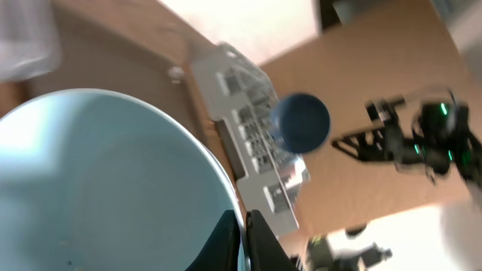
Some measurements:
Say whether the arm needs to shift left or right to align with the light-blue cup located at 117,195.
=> left
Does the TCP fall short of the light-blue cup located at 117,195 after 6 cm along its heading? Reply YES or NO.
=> NO
